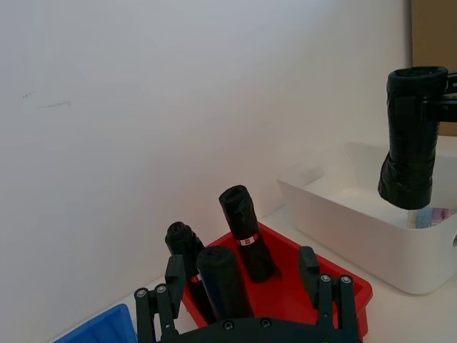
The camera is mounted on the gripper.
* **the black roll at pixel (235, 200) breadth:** 3.9 cm
